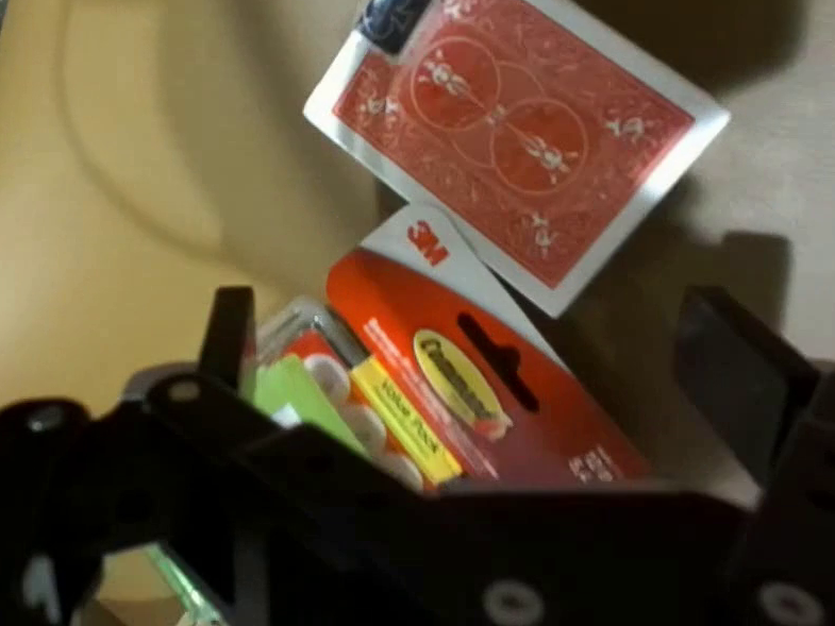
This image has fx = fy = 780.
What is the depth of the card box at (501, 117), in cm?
20.0
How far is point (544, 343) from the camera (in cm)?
21.5
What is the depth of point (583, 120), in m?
0.200
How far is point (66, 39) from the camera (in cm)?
33.1
